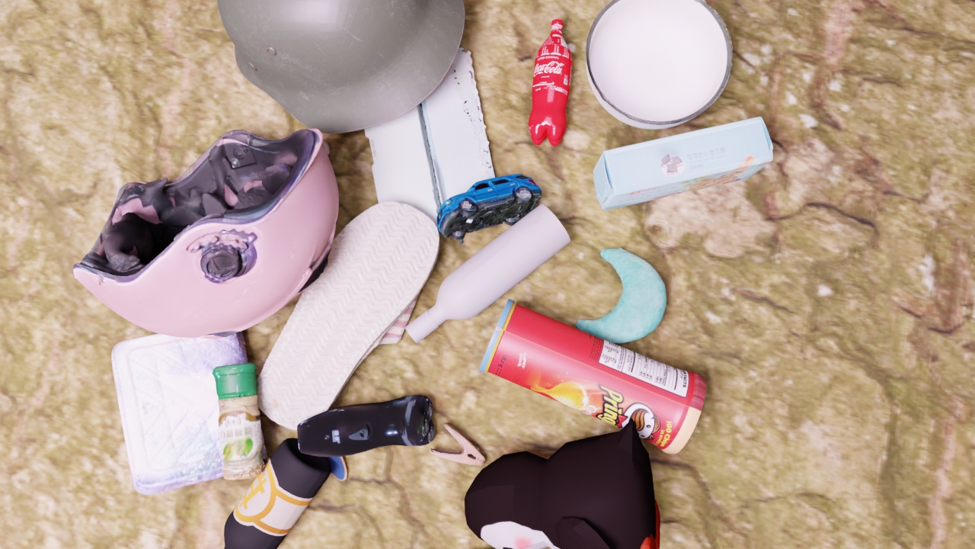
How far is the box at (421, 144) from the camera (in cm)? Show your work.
Edges: (469, 52), (379, 202)
Real span ≈ 19.3 cm
Apparent span = sqrt((469 - 379)^2 + (202 - 52)^2) = 175 px
Focal length ≈ 700 px
Depth = focal length * real span / apparent span = 700 * 19.3 / 175 = 77.2 cm
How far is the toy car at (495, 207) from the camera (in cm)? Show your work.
Edges: (436, 221), (540, 189)
Real span ≈ 11.5 cm
Apparent span = sqrt((540 - 436)^2 + (221 - 189)^2) = 109 px
Depth = focal length * real span / apparent span = 700 * 11.5 / 109 = 73.9 cm
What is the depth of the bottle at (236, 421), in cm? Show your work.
Edges: (233, 365), (245, 479)
Real span ≈ 11.4 cm
Apparent span = sqrt((245 - 233)^2 + (479 - 365)^2) = 115 px
Depth = focal length * real span / apparent span = 700 * 11.4 / 115 = 69.4 cm
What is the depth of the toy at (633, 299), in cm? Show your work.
Edges: (640, 257), (611, 342)
Real span ≈ 9.7 cm
Apparent span = sqrt((640 - 611)^2 + (342 - 257)^2) = 90 px
Depth = focal length * real span / apparent span = 700 * 9.7 / 90 = 75.4 cm
